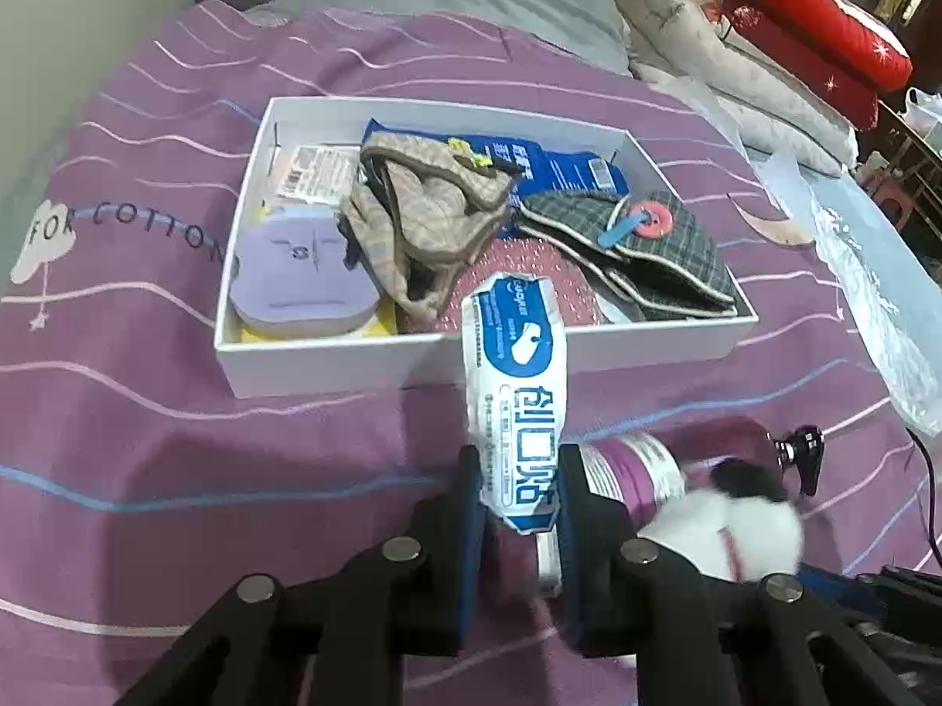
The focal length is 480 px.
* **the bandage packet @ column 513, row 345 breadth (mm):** 25
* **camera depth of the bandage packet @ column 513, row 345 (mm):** 119
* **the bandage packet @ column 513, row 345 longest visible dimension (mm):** 69
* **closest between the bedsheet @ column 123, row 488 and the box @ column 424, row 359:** bedsheet
